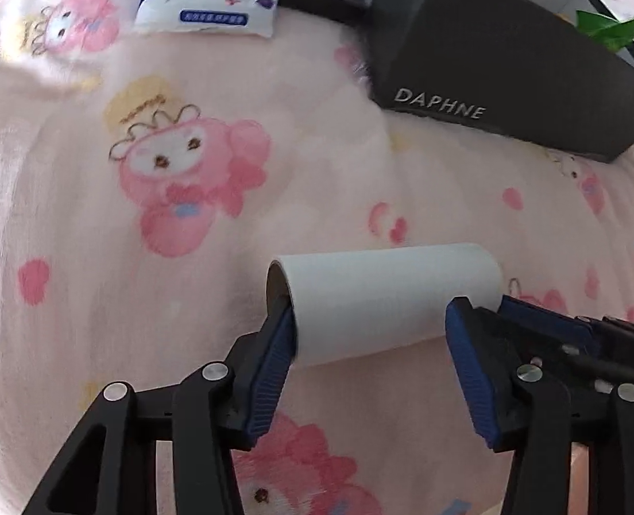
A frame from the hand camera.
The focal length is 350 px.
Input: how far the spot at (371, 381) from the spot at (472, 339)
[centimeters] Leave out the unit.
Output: 6.6
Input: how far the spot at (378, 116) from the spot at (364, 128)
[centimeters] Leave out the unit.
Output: 1.7
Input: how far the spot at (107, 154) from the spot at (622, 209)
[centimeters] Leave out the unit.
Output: 40.6
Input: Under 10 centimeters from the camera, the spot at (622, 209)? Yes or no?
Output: no
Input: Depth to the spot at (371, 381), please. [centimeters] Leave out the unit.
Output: 14.5
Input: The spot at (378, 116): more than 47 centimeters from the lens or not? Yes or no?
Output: no
